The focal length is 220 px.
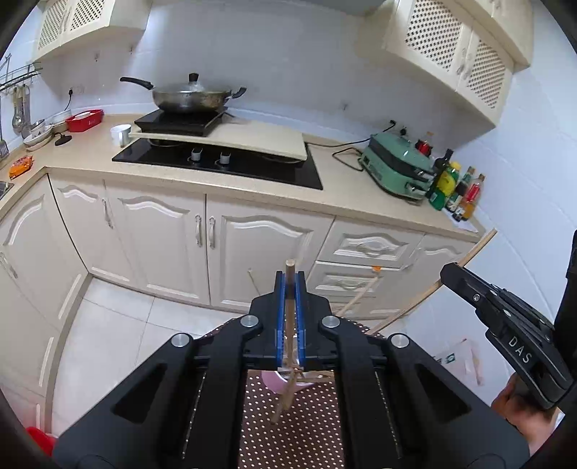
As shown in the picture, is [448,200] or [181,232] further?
[448,200]

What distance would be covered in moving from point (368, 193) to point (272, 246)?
1.291 ft

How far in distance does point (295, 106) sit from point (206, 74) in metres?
0.474

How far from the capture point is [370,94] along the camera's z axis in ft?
3.059

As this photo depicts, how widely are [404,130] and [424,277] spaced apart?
2.559 feet

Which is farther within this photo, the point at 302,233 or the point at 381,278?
the point at 381,278

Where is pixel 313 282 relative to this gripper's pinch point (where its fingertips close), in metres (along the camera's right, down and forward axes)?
(0.098, 0.212, 0.773)

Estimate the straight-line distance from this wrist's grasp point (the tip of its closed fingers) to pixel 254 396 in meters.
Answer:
0.306

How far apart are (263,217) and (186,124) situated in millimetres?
401

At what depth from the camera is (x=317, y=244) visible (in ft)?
2.495

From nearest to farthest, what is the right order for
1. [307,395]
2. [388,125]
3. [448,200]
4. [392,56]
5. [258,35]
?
1. [307,395]
2. [392,56]
3. [258,35]
4. [448,200]
5. [388,125]

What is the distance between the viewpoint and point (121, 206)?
2.038 feet

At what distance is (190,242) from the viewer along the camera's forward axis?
735mm

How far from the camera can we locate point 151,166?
594mm

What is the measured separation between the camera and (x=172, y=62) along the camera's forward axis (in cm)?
76.7

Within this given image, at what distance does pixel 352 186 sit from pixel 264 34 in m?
0.807

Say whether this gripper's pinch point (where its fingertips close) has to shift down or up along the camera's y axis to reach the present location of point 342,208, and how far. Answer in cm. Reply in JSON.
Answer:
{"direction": "up", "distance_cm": 7.8}

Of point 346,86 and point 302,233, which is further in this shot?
point 346,86

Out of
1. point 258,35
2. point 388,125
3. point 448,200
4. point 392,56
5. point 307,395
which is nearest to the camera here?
point 307,395

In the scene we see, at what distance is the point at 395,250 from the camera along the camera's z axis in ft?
2.639

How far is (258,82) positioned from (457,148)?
1.176 meters

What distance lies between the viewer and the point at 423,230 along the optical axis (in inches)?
29.08

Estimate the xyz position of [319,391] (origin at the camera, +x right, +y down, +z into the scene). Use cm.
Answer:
(5.3, 30.2, 31.3)

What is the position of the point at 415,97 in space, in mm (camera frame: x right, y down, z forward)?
(675, -671, 917)

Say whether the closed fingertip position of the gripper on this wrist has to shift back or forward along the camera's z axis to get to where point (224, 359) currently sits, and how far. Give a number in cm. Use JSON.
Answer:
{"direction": "back", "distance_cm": 7.1}

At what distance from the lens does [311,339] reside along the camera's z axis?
0.230 feet

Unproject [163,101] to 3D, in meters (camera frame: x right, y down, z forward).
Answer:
(-0.449, -0.428, 0.609)
